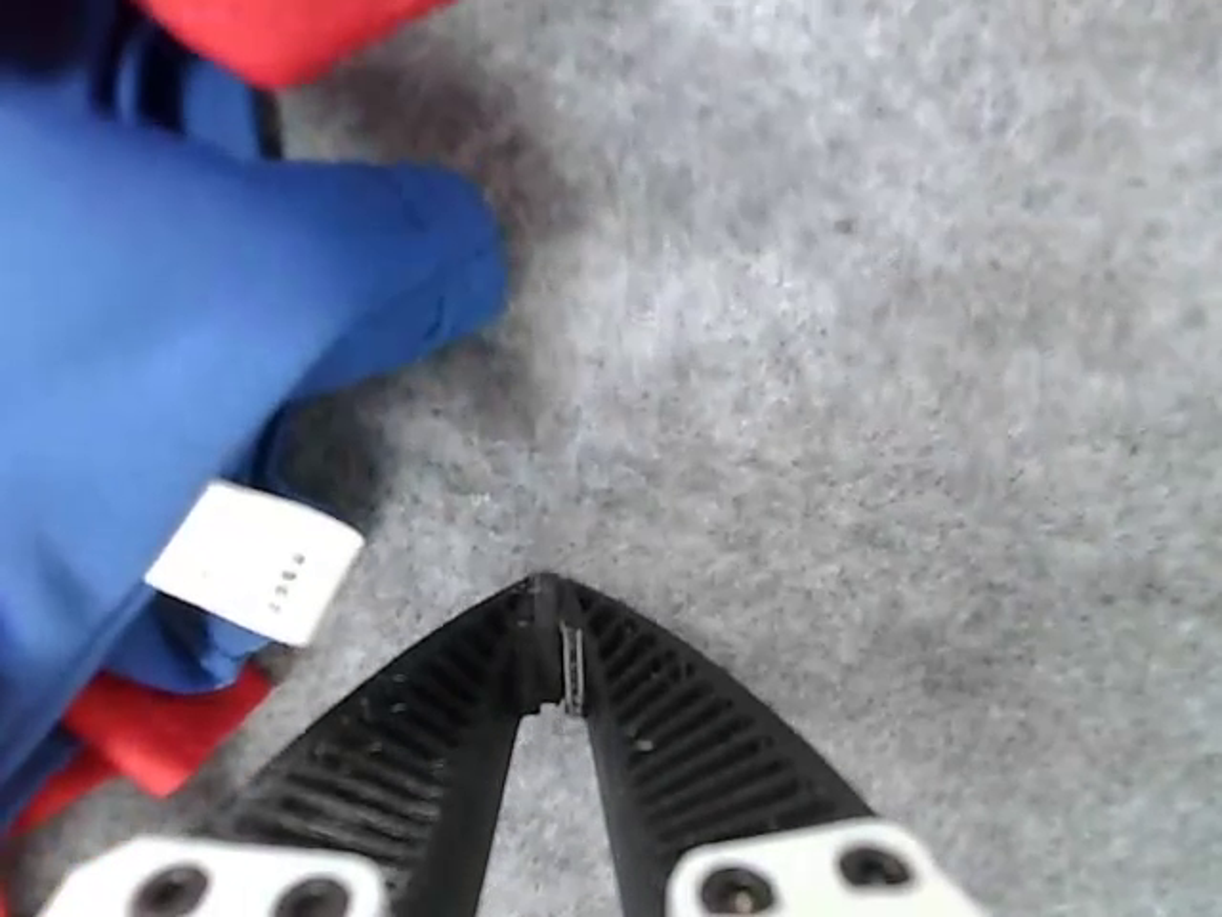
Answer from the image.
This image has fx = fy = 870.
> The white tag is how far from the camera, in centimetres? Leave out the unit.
8.0
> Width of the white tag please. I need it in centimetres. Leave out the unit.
1.5
